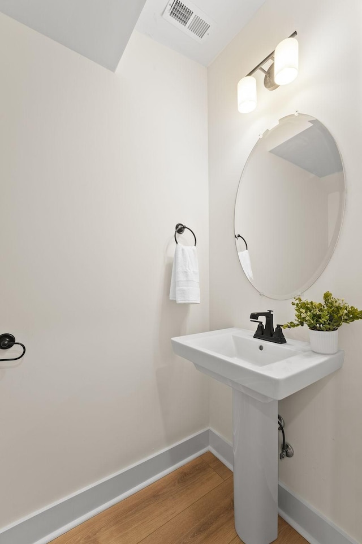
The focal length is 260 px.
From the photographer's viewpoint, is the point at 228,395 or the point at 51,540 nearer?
the point at 51,540

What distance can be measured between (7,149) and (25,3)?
585 mm

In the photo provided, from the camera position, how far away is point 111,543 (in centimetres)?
117

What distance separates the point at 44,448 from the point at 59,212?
109 centimetres

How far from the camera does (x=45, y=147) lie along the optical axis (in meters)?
1.24

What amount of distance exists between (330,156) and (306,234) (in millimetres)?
344

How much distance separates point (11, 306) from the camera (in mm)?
1148

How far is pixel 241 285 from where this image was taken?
5.14 feet

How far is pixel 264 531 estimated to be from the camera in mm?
1127

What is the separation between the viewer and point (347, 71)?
1.06 m

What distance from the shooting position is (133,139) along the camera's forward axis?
1.50 meters

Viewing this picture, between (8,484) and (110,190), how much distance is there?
141 centimetres

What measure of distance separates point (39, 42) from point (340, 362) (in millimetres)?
1934

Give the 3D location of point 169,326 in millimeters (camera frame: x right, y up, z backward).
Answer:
(-72, -337, -1634)

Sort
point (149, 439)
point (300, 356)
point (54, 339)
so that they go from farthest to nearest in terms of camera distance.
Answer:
point (149, 439), point (54, 339), point (300, 356)

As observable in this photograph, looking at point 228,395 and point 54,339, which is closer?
point 54,339

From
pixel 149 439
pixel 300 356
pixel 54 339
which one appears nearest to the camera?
pixel 300 356

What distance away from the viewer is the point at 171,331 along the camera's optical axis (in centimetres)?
164

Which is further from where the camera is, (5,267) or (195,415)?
(195,415)

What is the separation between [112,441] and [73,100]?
1.75 m

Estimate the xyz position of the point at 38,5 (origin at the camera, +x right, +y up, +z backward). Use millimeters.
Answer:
(-583, 1091, -1084)

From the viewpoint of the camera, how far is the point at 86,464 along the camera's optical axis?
4.33ft

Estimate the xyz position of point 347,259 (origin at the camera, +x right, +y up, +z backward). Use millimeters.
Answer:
(669, 51, -1065)
